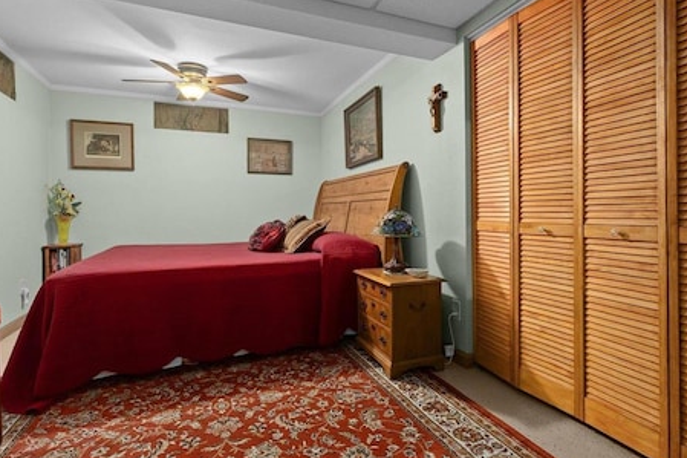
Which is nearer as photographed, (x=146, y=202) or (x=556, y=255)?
(x=556, y=255)

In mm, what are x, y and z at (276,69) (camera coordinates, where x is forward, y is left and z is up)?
(3995, 687, 1703)

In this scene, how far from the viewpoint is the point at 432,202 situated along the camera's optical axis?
298cm

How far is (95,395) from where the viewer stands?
2.53 m

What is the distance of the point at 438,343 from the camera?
2593 millimetres

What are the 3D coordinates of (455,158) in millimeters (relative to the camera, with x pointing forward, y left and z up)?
(2686, -844, 529)

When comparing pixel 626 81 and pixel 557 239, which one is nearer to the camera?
pixel 626 81

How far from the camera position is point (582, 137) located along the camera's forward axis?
178 cm

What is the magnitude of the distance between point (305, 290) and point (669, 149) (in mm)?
2453

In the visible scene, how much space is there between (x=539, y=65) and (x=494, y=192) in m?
0.81

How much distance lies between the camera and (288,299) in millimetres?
2996

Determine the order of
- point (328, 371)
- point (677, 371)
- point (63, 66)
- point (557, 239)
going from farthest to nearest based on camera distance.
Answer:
1. point (63, 66)
2. point (328, 371)
3. point (557, 239)
4. point (677, 371)

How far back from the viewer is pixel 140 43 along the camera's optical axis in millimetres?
3382

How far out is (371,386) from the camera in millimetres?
2413

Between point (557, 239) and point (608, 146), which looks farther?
point (557, 239)

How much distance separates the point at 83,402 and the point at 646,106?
3385mm

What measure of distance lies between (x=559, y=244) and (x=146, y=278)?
8.57ft

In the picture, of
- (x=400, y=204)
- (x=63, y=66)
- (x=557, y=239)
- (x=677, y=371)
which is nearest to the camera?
(x=677, y=371)

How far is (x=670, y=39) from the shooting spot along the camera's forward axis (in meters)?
1.37

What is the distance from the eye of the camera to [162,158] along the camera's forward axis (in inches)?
200

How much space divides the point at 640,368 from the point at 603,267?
0.46m

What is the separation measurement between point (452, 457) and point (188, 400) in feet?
5.11

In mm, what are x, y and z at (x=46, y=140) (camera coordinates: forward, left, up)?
(4659, 3363, 1043)
